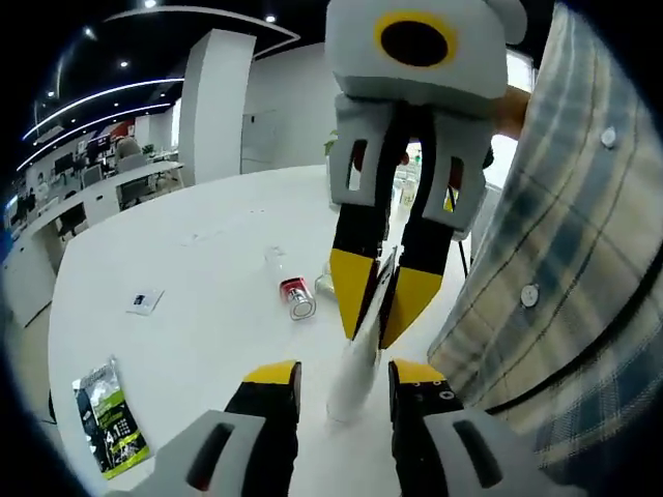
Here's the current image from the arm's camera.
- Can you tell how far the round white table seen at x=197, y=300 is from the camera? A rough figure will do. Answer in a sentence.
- The round white table seen at x=197, y=300 is at a depth of 29 centimeters.
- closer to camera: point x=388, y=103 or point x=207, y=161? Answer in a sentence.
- Of point x=388, y=103 and point x=207, y=161, the one in front from the camera's view is point x=388, y=103.
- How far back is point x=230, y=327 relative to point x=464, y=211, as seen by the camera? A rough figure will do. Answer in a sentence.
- Along the viewing axis, point x=230, y=327 lies beyond point x=464, y=211 by 18 centimeters.
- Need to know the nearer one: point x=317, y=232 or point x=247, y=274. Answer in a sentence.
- From the camera's viewpoint, the closer of point x=317, y=232 and point x=247, y=274 is point x=247, y=274.
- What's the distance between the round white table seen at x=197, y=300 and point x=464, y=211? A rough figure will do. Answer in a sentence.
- A string stretched from the round white table seen at x=197, y=300 to point x=464, y=211 would measure 36 centimeters.
